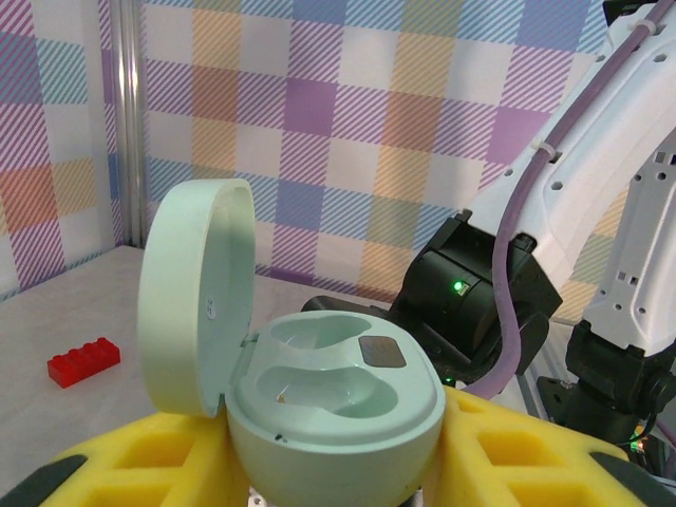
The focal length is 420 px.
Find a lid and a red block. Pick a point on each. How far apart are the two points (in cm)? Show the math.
Lid: pixel (195, 290), depth ≈ 5.3 cm
Red block: pixel (69, 369), depth ≈ 43.5 cm
Offset across the image ≈ 28.5 cm
Depth offset = 43.5 − 5.3 = 38.2 cm
Straight-line distance = √(offset across the image² + depth offset²) = √(28.5² + 38.2²) = 47.7 cm
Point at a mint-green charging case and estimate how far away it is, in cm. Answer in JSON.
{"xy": [332, 396], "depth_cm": 7.3}
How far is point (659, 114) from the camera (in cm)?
23.6
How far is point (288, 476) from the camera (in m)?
0.061
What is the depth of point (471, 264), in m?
0.244
